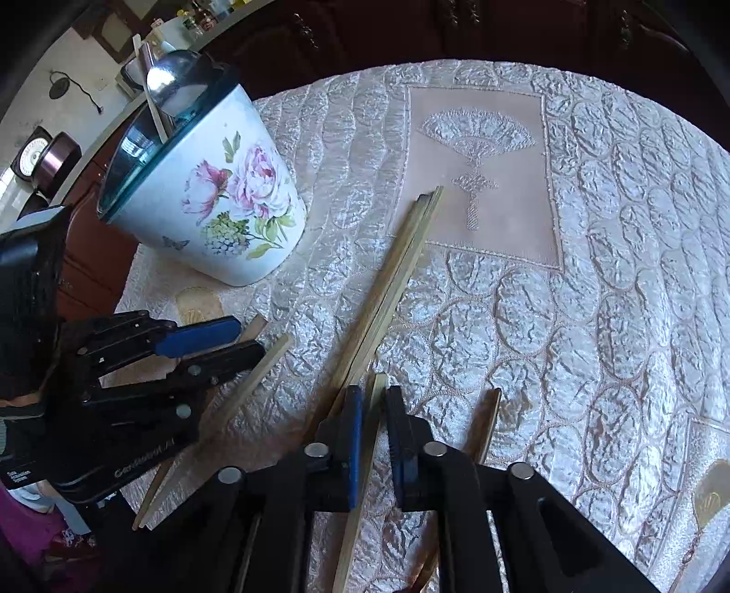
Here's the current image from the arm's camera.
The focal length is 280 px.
> What's the camera's distance to the surface at (291, 282) in centimeters?
roughly 17.3 cm
> depth from camera for the surface at (553, 208)
In centimeters, please.
roughly 12.5 cm
> How far into the scene is the surface at (136, 409), counting from the camera in centimeters?
roughly 8.8 cm
> How far from the camera would you say the surface at (470, 348) is in centimeters?
roughly 12.2 cm
> How distant is the surface at (136, 409) from the surface at (291, 282) in centimeters?
roughly 11.9 cm
> In this image, is the surface at (416, 348) over 30 cm away from the camera? Return a boolean.
false
> Which one is less deep in the scene, the surface at (307, 418) or the surface at (546, 353)?
the surface at (546, 353)
